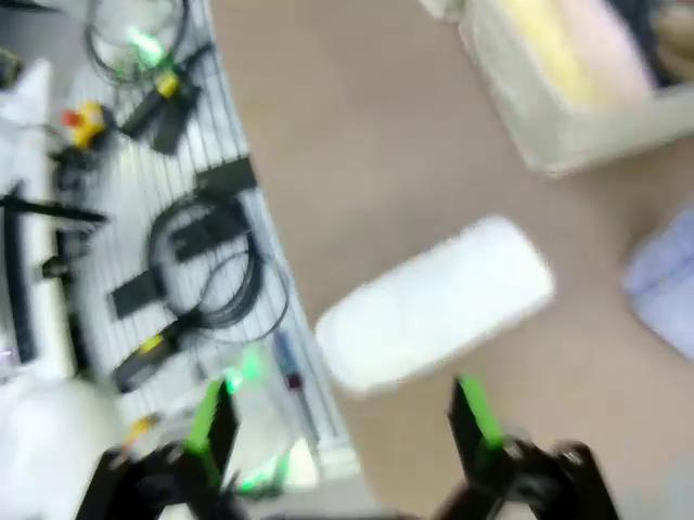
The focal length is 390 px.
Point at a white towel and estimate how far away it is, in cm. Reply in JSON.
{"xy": [434, 304], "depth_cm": 32.4}
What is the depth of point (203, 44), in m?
0.650
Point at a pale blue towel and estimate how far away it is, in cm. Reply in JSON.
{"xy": [664, 276], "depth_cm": 26.3}
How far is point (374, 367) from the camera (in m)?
0.335
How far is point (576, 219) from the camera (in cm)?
36.0
